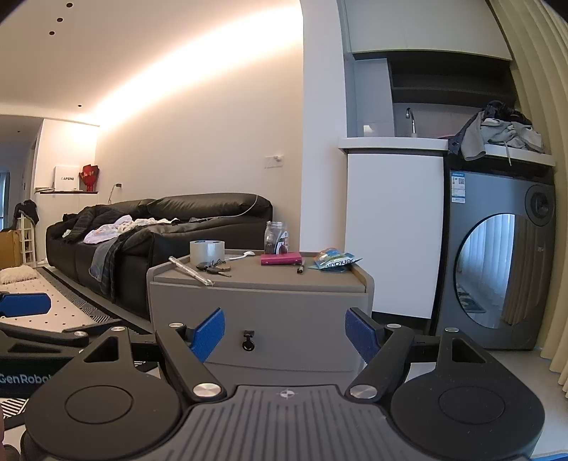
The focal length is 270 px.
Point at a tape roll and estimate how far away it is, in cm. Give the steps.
Position in the image: (202, 250)
Edges: (189, 252), (224, 251)
Size in the image = √((224 − 189)² + (252 − 251)²) = 35 px
Physical size ≈ 8.8 cm
Distance from the camera = focal length × physical size ÷ size in the image = 270 × 8.8 ÷ 35 = 67.9 cm
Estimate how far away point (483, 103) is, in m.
1.136
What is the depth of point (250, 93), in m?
1.985
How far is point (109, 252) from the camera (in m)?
1.234
